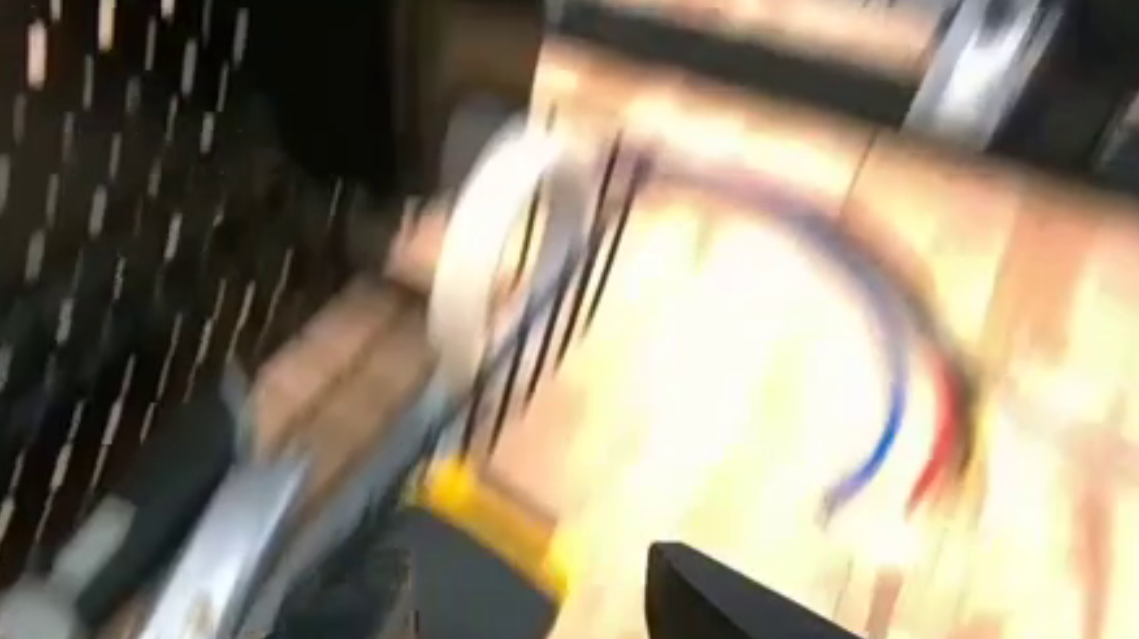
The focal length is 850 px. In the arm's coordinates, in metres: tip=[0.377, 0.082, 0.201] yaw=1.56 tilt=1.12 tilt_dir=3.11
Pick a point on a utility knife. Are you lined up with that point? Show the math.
Utility knife: pixel (183, 577)
Going straight down, the gripper lands: below the picture
Error right in the picture ~ -0.094 m
Error up in the picture ~ 0.095 m
Picture right, in the arm's axes = (cos(yaw), sin(yaw)) = (cos(1.56), sin(1.56)) = (0.011, 1.000)
Picture up, in the arm's axes = (-sin(yaw), cos(yaw)) = (-1.000, 0.011)
Move = error right * picture right + error up * picture up = -0.094 * (0.011, 1.000) + 0.095 * (-1.000, 0.011) = (-0.096, -0.093) m
New position = tip + move = (0.377, 0.082) + (-0.096, -0.093) = (0.281, -0.011) m
Length of the move = sqrt((-0.096)**2 + (-0.093)**2) = 0.134 m
Lined up (within 0.02 m)? 0.134 >= 0.02, so no
